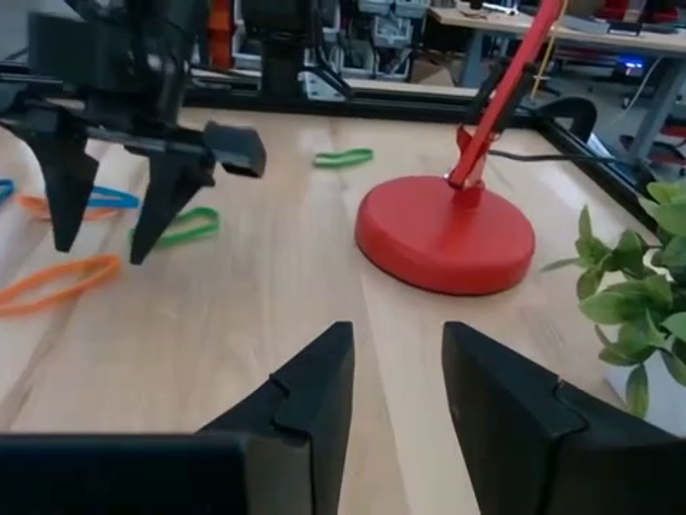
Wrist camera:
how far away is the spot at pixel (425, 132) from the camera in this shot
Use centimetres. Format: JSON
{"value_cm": 59.9}
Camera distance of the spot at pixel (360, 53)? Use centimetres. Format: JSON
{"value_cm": 205.1}
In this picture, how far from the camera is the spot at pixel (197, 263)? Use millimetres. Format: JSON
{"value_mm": 336}
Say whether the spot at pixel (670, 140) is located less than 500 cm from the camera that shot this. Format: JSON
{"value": true}
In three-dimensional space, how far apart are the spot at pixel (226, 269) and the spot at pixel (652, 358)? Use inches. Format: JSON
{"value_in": 10.3}
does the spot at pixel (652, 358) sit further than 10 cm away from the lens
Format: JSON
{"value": true}
